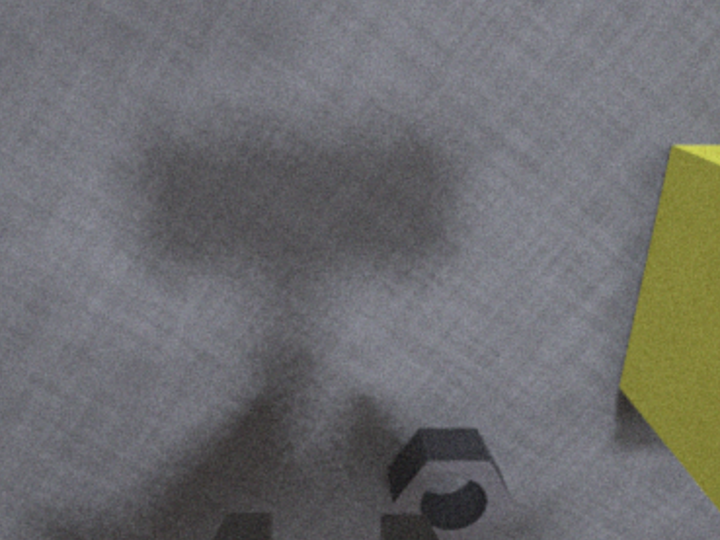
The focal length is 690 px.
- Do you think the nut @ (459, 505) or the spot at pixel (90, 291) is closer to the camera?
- the spot at pixel (90, 291)
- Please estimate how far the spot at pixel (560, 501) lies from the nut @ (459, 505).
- 30 mm
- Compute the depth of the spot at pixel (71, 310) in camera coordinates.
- 155 mm
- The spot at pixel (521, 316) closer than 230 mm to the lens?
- yep
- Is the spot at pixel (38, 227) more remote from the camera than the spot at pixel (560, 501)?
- nope
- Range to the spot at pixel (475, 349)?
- 167 mm
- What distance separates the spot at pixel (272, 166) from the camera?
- 147 mm
